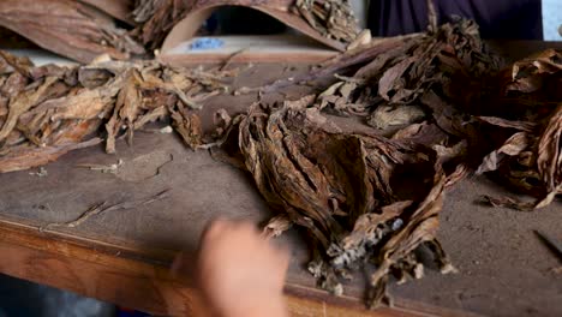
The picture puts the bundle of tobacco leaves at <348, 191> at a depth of 116.0 centimeters.
